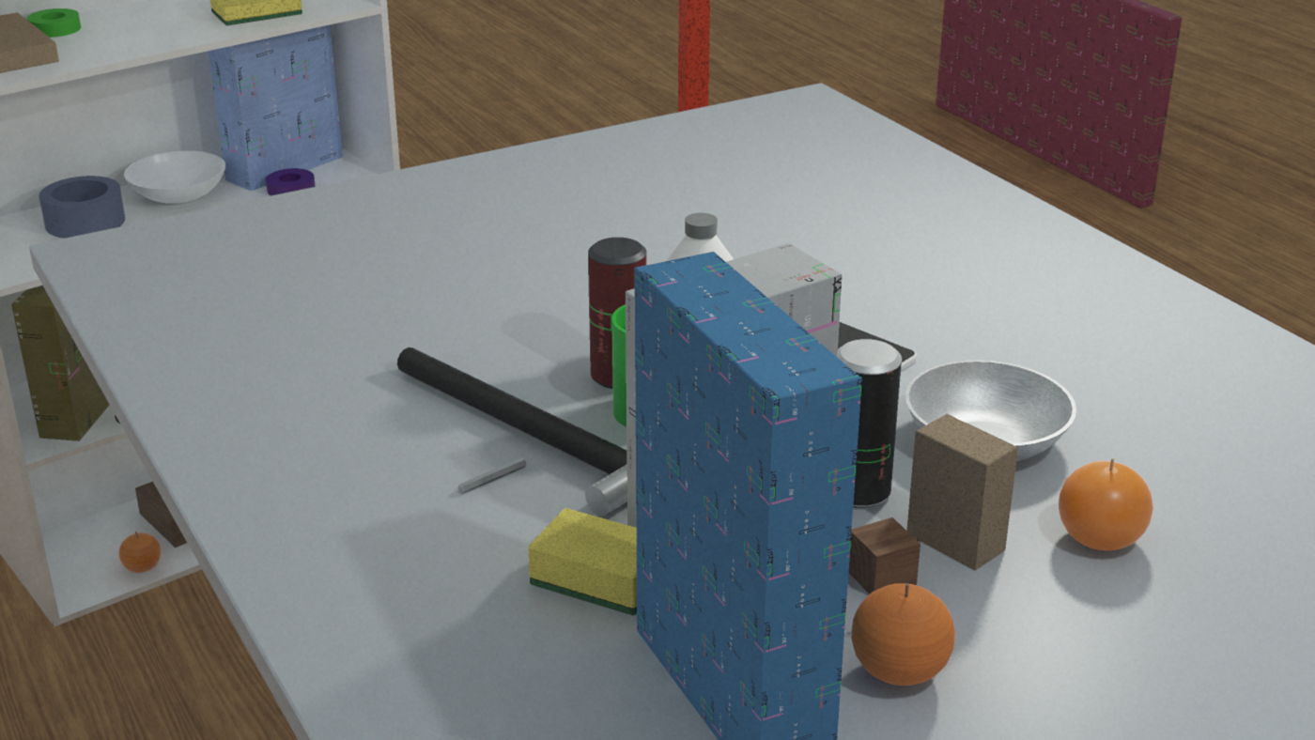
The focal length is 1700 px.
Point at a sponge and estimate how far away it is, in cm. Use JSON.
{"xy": [587, 561], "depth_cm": 127.7}
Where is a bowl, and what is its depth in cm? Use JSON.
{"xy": [995, 402], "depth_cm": 152.8}
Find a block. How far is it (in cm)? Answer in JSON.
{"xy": [883, 555], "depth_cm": 128.1}
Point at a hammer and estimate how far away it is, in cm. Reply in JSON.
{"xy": [529, 423], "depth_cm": 148.6}
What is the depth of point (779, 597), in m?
1.041
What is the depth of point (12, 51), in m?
2.145
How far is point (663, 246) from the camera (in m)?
1.842
